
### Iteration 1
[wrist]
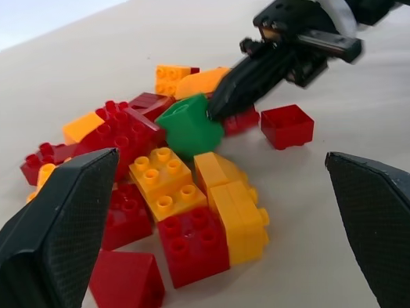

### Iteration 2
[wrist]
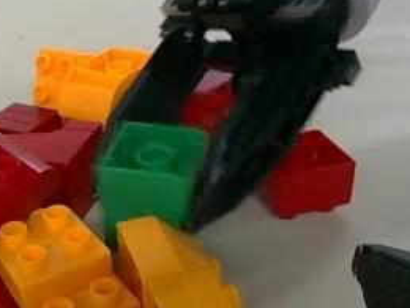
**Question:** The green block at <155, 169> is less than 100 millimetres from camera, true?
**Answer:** no

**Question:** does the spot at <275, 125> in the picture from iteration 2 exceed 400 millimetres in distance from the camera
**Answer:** no

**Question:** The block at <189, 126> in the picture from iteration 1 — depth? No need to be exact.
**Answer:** Estimated at 219 millimetres.

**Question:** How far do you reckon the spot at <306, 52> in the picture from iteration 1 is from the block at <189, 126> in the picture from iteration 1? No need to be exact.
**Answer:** 96 millimetres or so.

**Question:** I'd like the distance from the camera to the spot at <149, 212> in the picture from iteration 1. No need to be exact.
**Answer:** Close to 192 millimetres.

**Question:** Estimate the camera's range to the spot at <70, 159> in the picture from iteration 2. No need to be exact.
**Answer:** Close to 229 millimetres.

